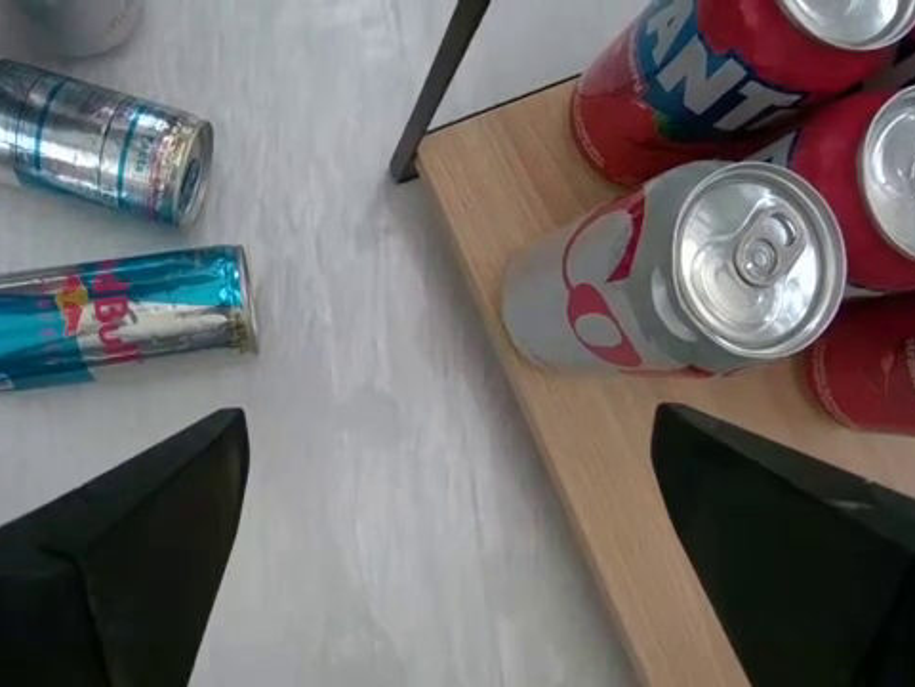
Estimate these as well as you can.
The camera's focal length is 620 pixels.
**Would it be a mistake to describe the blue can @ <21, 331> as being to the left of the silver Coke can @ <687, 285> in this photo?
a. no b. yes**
a

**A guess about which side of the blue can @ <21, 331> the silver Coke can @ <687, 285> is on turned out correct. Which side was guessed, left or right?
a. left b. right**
b

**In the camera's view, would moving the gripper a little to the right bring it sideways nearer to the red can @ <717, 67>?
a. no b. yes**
b

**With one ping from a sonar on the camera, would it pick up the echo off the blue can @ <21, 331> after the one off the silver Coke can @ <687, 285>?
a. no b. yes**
b

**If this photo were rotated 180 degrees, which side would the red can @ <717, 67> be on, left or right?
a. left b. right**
a

